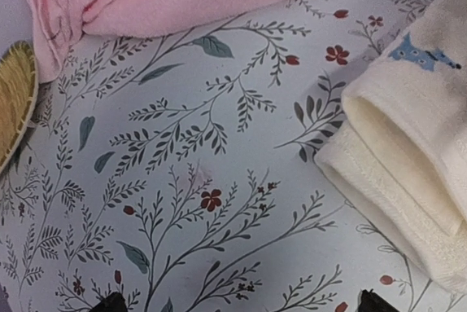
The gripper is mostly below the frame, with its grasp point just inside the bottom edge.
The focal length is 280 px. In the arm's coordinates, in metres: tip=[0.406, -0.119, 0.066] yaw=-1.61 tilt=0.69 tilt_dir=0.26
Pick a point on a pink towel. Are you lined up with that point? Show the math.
Pink towel: pixel (142, 8)
Where the gripper would land if lowered straight down: (269, 281)
Error right in the picture ≈ -0.094 m
Error up in the picture ≈ 0.203 m
Picture right, in the arm's axes = (cos(yaw), sin(yaw)) = (cos(-1.61), sin(-1.61)) = (-0.039, -0.999)
Picture up, in the arm's axes = (-sin(yaw), cos(yaw)) = (0.999, -0.039)
Move = error right * picture right + error up * picture up = -0.094 * (-0.039, -0.999) + 0.203 * (0.999, -0.039) = (0.206, 0.086) m
New position = tip + move = (0.406, -0.119) + (0.206, 0.086) = (0.612, -0.033) m
Distance to move = sqrt(0.206^2 + 0.086^2) = 0.223 m
Lined up (within 0.02 m)? 0.223 >= 0.02, so no
